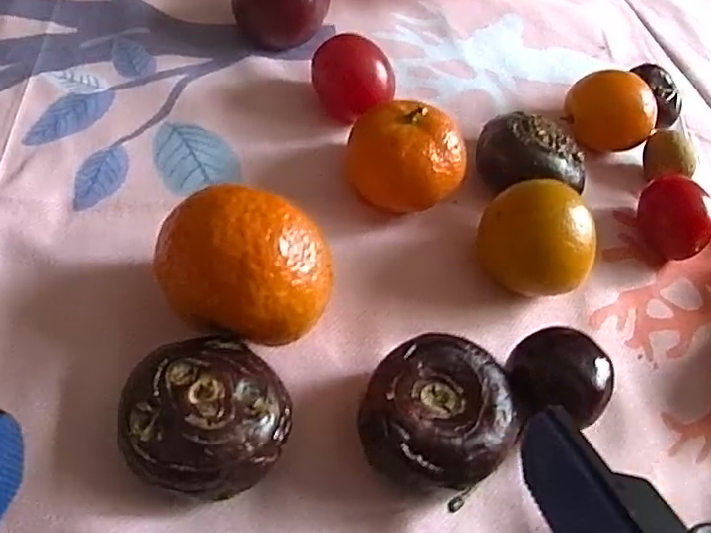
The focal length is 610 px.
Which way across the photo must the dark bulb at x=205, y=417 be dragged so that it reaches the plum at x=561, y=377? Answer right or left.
right

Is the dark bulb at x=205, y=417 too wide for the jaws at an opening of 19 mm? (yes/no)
yes

